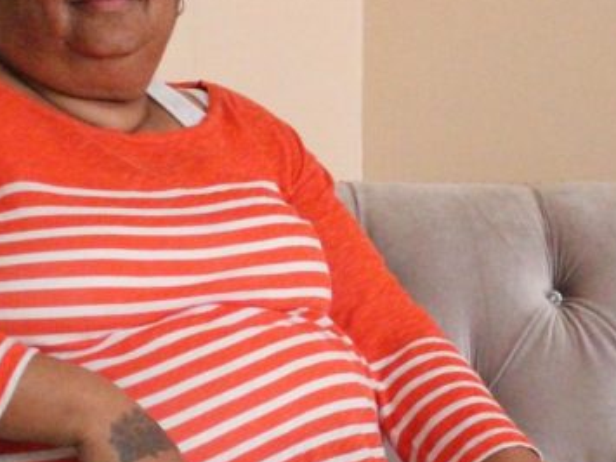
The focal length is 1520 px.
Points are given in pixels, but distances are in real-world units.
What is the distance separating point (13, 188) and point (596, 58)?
1290mm

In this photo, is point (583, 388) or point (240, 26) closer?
point (583, 388)

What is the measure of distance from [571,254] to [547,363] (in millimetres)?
145

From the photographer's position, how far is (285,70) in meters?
2.47

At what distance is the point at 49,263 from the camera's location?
1.28 metres

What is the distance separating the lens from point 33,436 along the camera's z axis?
45.9 inches

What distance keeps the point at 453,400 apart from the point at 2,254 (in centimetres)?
45

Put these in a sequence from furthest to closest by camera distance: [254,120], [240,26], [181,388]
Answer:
[240,26]
[254,120]
[181,388]

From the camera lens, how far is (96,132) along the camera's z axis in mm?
1401

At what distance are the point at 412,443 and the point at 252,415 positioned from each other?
208mm

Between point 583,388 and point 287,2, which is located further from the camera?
point 287,2

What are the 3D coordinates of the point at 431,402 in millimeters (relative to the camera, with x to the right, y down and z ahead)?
(117, 162, 1444)

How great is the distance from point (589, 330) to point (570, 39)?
76 cm

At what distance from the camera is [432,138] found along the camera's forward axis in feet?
8.38

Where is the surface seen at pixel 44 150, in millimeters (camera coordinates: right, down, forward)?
(-231, -71, 1341)

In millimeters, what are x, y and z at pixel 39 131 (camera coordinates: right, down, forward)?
(-238, -89, 1357)

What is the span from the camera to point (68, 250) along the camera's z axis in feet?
4.22

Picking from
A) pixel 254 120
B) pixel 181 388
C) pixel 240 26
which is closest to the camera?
pixel 181 388

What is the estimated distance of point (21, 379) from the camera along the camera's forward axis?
1158 millimetres

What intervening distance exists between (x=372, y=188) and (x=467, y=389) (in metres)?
0.46

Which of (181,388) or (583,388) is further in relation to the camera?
(583,388)

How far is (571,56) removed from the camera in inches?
93.6

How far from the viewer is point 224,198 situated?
142 centimetres
